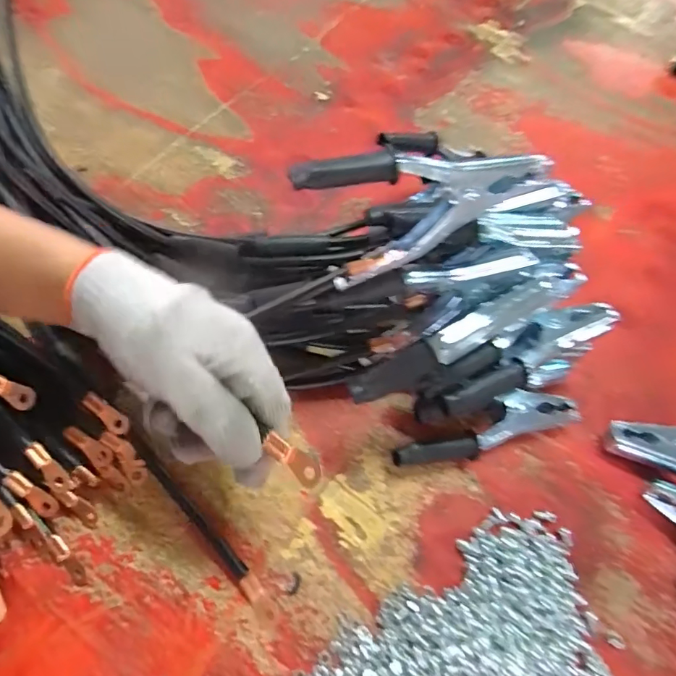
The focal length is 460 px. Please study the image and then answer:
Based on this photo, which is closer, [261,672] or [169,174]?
[261,672]

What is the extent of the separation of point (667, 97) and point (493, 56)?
0.221 meters

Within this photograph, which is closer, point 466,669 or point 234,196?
point 466,669

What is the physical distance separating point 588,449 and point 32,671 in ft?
1.350

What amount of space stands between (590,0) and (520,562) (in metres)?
0.778

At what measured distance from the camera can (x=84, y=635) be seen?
11.23 inches

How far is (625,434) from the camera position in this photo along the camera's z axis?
0.364 m

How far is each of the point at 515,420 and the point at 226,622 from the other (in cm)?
24.7

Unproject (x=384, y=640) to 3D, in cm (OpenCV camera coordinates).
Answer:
(2.8, 19.1, 29.7)

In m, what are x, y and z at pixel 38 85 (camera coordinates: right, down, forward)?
(-0.342, -0.288, 0.493)

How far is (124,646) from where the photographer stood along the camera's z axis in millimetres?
283

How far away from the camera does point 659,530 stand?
0.351 m

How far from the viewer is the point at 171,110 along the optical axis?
0.496 m

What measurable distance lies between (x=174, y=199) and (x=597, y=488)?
1.457 feet

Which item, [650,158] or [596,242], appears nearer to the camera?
[596,242]

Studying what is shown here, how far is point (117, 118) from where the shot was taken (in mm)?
482

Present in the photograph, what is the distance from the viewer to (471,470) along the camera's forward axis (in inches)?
14.11

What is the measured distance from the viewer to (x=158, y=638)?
0.945 ft

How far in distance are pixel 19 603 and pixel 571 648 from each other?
13.99 inches

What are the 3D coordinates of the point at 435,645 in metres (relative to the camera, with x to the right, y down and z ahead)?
(0.059, 0.190, 0.293)

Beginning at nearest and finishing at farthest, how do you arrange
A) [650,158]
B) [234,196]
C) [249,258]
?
[249,258]
[234,196]
[650,158]

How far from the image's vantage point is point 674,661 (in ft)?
1.051

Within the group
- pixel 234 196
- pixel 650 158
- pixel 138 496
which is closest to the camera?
pixel 138 496
